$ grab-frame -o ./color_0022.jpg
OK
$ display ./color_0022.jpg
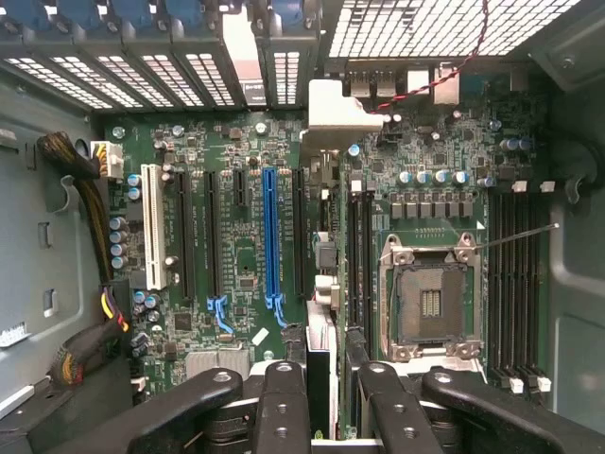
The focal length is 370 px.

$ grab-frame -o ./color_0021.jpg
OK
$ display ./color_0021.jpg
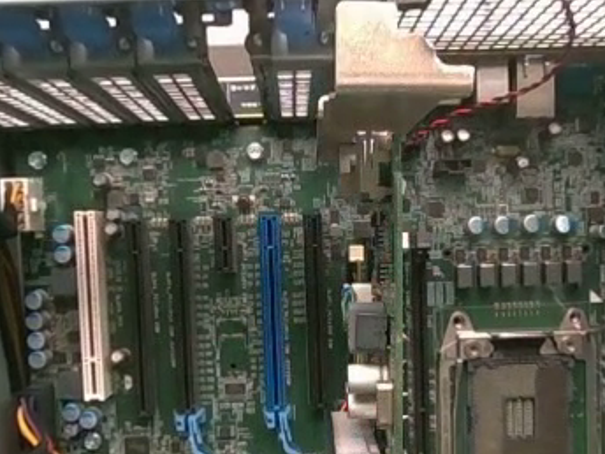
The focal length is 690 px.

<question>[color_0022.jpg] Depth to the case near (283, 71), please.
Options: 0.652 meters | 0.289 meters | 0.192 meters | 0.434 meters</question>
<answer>0.192 meters</answer>
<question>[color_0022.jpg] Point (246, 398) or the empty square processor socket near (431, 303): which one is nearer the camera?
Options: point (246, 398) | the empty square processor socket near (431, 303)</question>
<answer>point (246, 398)</answer>
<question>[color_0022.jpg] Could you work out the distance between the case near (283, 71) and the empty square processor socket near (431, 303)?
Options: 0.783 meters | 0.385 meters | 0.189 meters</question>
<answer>0.189 meters</answer>
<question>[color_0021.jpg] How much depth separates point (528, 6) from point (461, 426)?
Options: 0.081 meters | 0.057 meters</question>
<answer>0.081 meters</answer>
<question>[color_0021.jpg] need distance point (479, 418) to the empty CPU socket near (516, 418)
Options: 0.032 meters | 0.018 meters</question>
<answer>0.018 meters</answer>
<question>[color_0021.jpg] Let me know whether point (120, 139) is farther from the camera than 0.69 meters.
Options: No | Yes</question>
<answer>No</answer>
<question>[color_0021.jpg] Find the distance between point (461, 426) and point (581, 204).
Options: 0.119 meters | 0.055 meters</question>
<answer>0.119 meters</answer>
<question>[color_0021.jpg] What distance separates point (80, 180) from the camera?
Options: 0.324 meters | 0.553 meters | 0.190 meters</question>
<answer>0.324 meters</answer>
